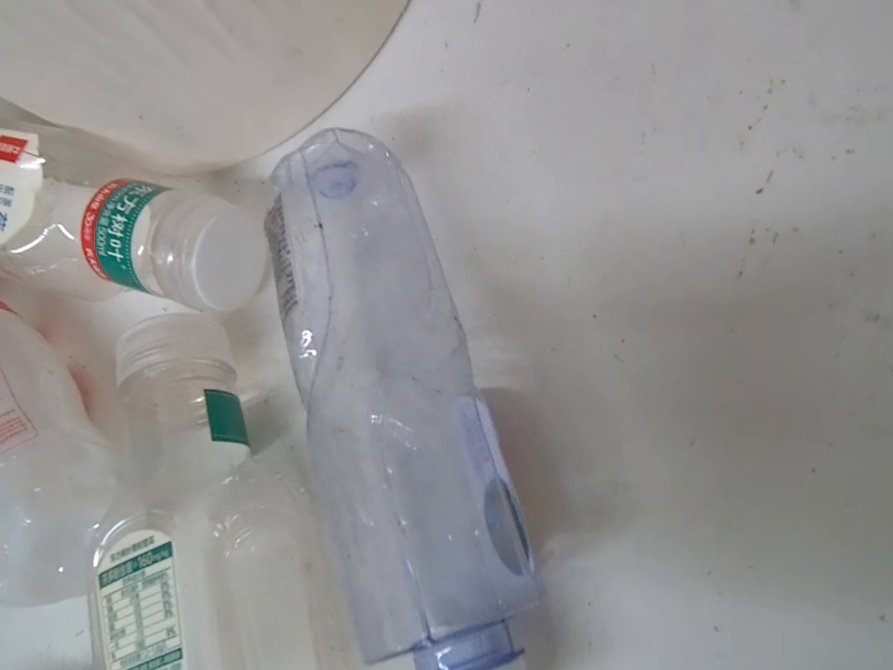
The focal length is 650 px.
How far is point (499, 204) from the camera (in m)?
0.239
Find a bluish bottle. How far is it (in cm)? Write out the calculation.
Location: (391, 413)
Endpoints: (310, 473), (492, 419)
Apparent size = sqrt((492 - 310)**2 + (473 - 419)**2) = 190 px
Actual size ~ 5.7 cm
Distance from the camera = focal length * actual size / apparent size = 650 * 5.7 / 190 = 19.5 cm
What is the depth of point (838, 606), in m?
0.176
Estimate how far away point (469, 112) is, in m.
0.253
